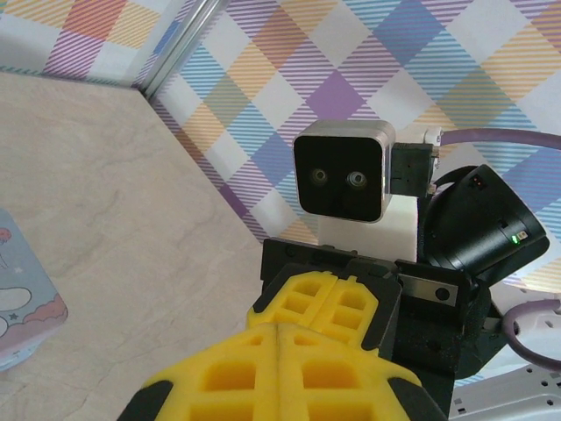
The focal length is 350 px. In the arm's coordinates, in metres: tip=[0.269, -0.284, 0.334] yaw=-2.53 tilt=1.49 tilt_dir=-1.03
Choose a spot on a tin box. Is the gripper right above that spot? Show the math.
Tin box: pixel (25, 319)
Spot straight below the gripper: below the image
Gap right in the image ≈ -0.056 m
Gap up in the image ≈ 0.124 m
Image right, in the arm's axes = (cos(yaw), sin(yaw)) = (cos(-2.53), sin(-2.53)) = (-0.819, -0.574)
Image up, in the arm's axes = (-sin(yaw), cos(yaw)) = (0.574, -0.819)
Move = gap right * image right + gap up * image up = -0.056 * (-0.819, -0.574) + 0.124 * (0.574, -0.819) = (0.117, -0.069) m
Goal = tip + move = (0.269, -0.284) + (0.117, -0.069) = (0.386, -0.353) m
Length of the move = sqrt(0.117^2 + (-0.069)^2) = 0.136 m
Lined up (within 0.02 m)? 0.136 >= 0.02, so no
